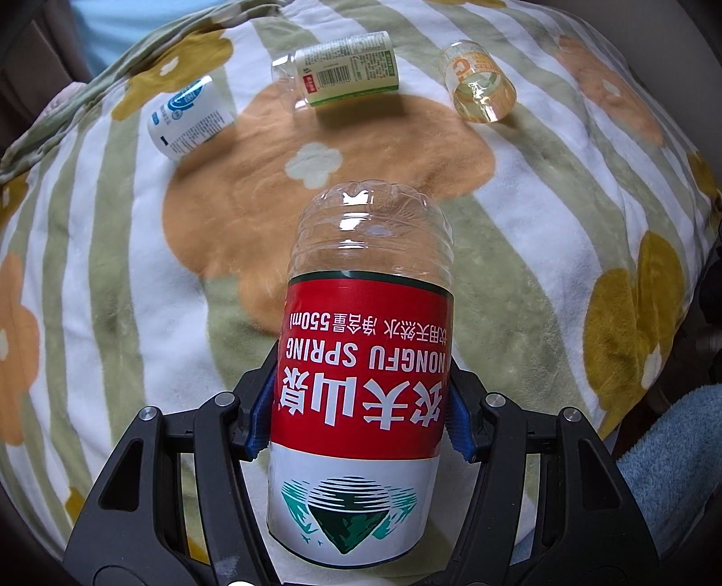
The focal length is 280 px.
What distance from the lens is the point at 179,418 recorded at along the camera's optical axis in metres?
0.065

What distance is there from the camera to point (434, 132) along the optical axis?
0.671 feet

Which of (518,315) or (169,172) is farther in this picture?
(169,172)

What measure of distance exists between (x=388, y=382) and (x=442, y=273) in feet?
0.126

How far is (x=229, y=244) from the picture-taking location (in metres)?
0.186

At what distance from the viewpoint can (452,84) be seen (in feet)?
0.627

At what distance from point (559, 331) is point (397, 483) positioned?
152 millimetres

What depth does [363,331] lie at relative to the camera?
0.228 ft

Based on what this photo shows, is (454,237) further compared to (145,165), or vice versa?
(145,165)

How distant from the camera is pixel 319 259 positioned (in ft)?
0.259

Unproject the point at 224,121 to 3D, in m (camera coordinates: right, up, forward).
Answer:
(-0.127, 0.146, 0.209)

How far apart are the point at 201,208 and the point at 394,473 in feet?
0.730

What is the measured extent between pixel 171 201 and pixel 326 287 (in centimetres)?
21.5

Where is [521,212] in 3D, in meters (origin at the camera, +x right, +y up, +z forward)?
(0.118, 0.047, 0.175)

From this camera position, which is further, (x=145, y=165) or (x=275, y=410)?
(x=145, y=165)

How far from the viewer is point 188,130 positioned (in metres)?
0.190

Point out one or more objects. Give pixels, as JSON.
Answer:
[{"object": "clear plastic cup", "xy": [361, 361]}]

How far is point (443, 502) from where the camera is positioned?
0.124 metres
